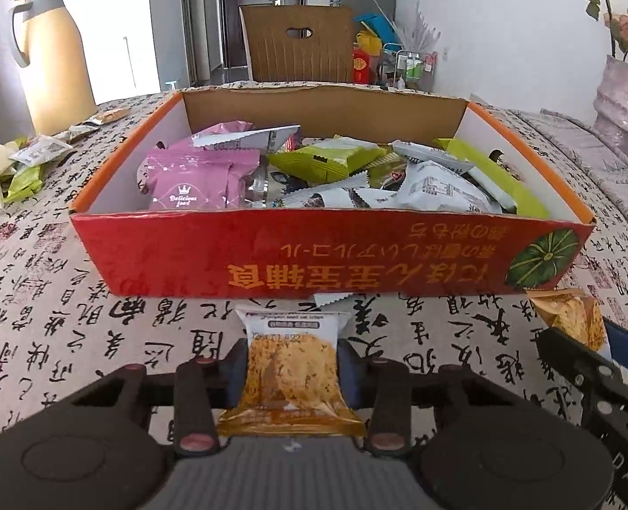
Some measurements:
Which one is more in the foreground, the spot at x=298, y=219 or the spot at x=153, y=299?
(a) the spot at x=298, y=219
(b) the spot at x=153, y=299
a
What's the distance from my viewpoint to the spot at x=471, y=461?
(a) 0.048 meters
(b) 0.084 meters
a
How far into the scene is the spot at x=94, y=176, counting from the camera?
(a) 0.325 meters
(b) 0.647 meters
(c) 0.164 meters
c
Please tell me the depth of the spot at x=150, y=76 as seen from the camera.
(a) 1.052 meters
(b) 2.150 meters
b
